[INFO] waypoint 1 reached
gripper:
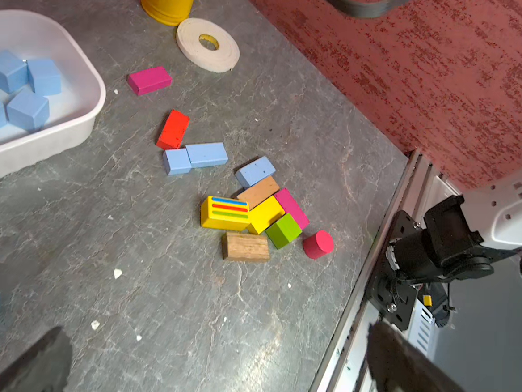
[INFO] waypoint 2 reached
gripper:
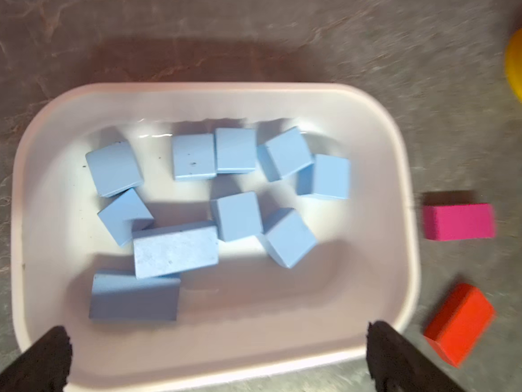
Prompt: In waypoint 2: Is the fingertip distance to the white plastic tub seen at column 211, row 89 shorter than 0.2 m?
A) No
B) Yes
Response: B

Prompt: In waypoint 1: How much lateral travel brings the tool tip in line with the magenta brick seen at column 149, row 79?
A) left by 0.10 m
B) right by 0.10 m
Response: A

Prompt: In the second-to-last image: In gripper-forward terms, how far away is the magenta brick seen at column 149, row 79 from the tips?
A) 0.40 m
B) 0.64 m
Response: A

